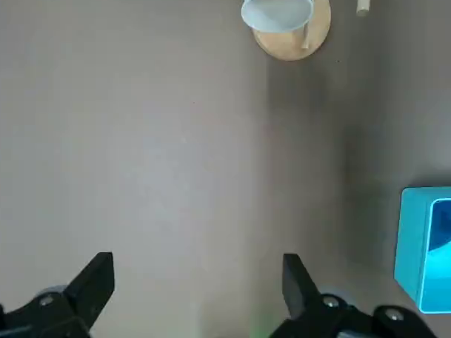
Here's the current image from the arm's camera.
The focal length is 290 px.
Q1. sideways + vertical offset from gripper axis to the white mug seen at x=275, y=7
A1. 80 millimeters to the right / 221 millimeters up.

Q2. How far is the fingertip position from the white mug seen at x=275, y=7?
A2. 331 millimeters.

